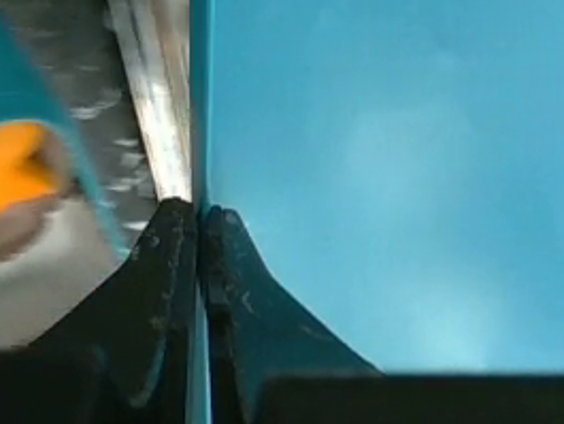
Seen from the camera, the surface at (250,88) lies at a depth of 15.4cm.
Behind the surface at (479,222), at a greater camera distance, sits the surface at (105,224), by 11.9cm.
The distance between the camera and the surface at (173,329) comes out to 8.8cm.
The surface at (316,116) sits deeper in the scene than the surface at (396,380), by 12.9cm.
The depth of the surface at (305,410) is 3.8cm.
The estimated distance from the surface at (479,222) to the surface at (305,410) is 16.7cm.
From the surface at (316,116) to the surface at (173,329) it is 8.4cm.
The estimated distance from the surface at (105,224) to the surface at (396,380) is 29.1cm.
